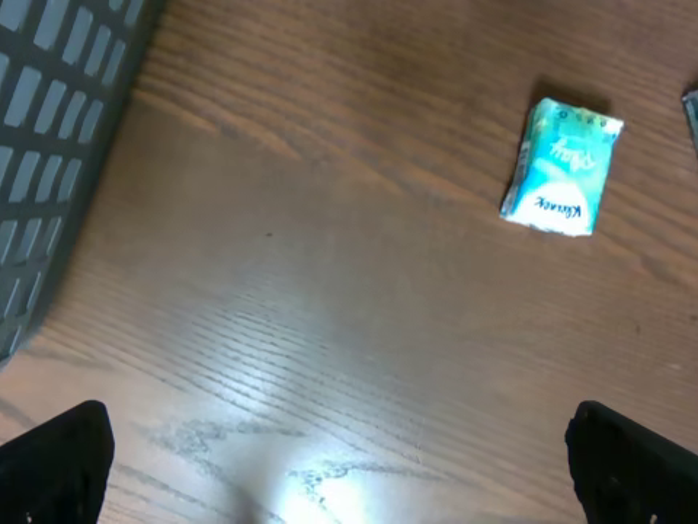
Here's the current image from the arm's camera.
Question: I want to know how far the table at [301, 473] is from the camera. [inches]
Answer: 13.3 inches

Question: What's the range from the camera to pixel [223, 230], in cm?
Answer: 32.5 centimetres

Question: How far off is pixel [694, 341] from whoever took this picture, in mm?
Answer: 328 millimetres

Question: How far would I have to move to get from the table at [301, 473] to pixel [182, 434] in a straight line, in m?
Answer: 0.091 metres

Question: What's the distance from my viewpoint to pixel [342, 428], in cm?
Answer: 33.6 centimetres

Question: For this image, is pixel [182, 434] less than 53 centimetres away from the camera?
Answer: yes

